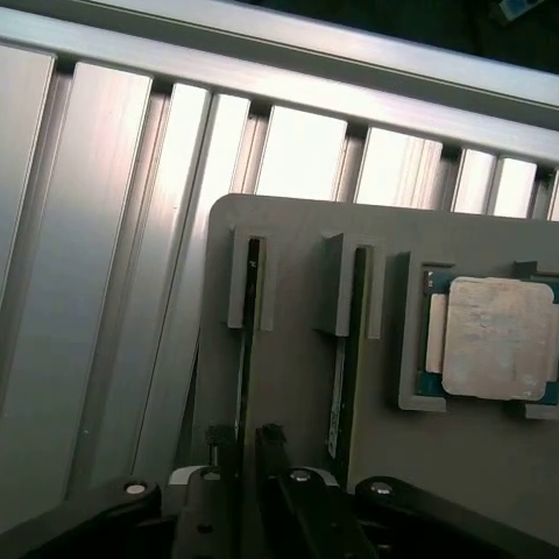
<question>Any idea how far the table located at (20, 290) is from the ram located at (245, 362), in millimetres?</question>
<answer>95</answer>
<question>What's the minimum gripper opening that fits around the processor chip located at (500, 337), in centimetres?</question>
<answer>4</answer>
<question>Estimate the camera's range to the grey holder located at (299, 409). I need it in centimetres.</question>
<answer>17</answer>
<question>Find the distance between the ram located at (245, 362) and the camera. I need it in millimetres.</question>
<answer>159</answer>
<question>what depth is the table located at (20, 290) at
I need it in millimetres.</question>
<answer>183</answer>
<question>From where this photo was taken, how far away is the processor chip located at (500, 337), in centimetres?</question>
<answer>16</answer>
